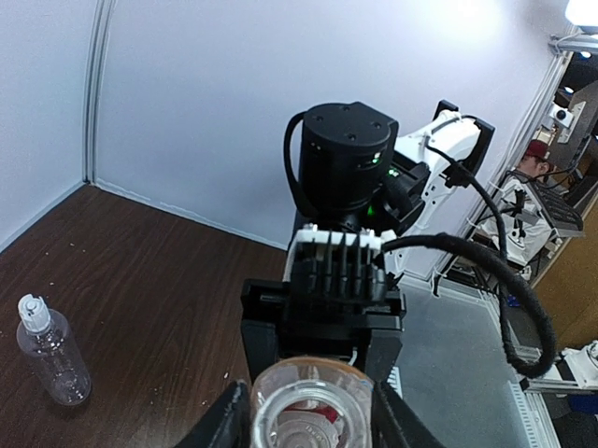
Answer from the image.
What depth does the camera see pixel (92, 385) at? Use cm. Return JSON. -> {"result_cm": 34.1}
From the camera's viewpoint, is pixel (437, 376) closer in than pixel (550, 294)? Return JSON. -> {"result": true}
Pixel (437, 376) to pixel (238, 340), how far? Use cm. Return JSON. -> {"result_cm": 40.8}
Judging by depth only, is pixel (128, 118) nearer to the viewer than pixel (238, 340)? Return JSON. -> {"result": false}
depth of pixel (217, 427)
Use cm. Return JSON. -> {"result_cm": 6.4}
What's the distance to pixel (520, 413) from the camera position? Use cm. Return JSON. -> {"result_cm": 52.3}
